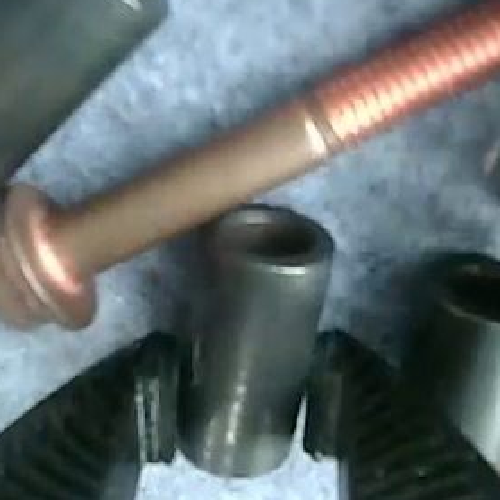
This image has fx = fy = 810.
**Question:** What's the depth of the bolt in this frame? Roughly is fine. Don't use digits.
**Answer:** Ten centimetres.

**Question:** Guess how far the sleeve is from the lens. Roughly is fine. Don't use digits.
**Answer:** Ten centimetres.

**Question:** Please estimate the real-world length of the sleeve, taking its longest visible dimension. Roughly is fine. Don't use digits.
**Answer:** Four centimetres.

